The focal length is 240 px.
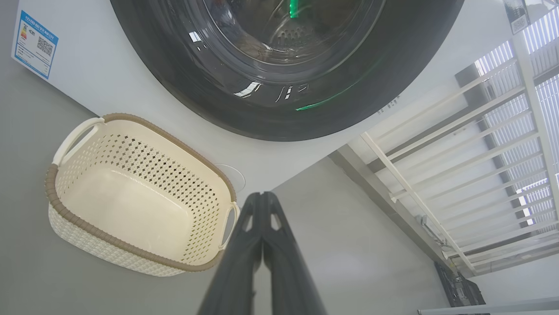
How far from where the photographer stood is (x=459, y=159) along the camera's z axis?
163.8 centimetres

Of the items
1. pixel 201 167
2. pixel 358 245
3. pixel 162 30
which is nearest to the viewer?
pixel 162 30

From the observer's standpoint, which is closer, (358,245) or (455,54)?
(455,54)

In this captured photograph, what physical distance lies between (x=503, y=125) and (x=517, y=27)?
4.732ft

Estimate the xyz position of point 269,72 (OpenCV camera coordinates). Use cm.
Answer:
(-1.8, -15.2, 42.4)

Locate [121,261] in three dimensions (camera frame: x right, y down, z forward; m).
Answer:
(-0.253, 0.168, 0.361)

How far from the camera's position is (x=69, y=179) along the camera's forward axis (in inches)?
13.96

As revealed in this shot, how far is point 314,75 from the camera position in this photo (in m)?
0.408

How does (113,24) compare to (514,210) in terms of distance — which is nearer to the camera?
(113,24)

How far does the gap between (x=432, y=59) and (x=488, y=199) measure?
2.094 metres

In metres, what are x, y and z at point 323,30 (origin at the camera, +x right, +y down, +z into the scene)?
(0.072, -0.207, 0.386)

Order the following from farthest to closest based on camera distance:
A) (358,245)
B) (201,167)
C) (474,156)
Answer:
(474,156) → (358,245) → (201,167)

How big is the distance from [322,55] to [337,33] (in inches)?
1.53

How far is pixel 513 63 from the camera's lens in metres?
1.165

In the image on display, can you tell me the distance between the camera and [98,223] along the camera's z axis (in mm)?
406

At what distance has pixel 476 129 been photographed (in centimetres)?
147.3

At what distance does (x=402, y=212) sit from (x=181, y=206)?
1.825m

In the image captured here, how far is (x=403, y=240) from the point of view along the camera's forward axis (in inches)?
72.68

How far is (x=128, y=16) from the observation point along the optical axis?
1.060 feet

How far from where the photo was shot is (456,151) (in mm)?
1599

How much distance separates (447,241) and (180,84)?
270.2cm

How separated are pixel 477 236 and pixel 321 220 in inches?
80.51

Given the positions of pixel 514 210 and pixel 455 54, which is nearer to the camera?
pixel 455 54
